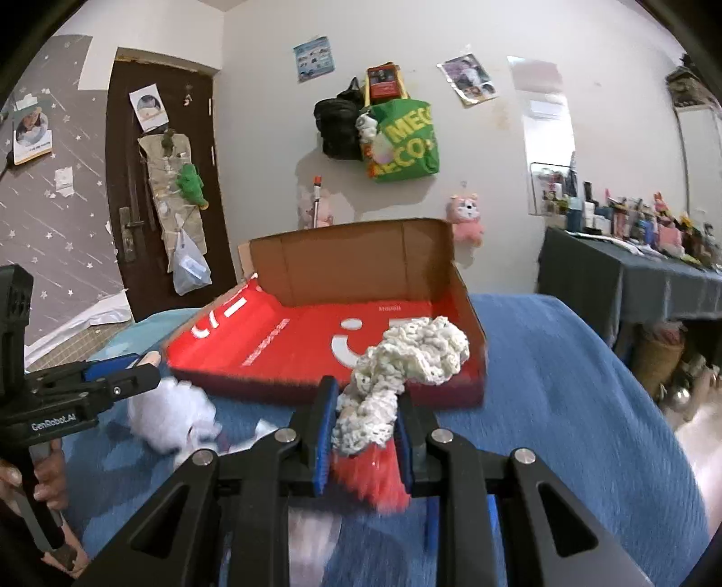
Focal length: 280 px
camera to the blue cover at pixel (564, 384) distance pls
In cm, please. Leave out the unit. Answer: 22.3
